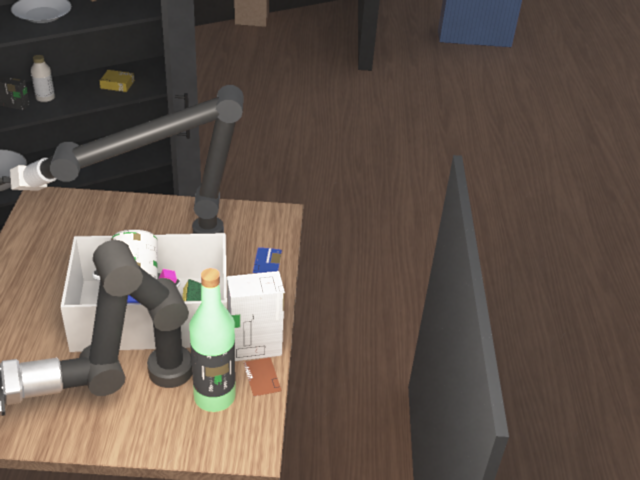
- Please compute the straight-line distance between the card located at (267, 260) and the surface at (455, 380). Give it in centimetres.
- 48 centimetres
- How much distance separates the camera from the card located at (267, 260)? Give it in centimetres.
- 181 centimetres
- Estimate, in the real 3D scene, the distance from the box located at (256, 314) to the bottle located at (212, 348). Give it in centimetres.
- 15 centimetres
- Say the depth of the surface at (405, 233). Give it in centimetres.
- 295 centimetres
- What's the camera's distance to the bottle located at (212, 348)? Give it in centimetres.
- 138 centimetres
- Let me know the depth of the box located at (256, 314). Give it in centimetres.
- 152 centimetres
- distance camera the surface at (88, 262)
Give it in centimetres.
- 170 centimetres
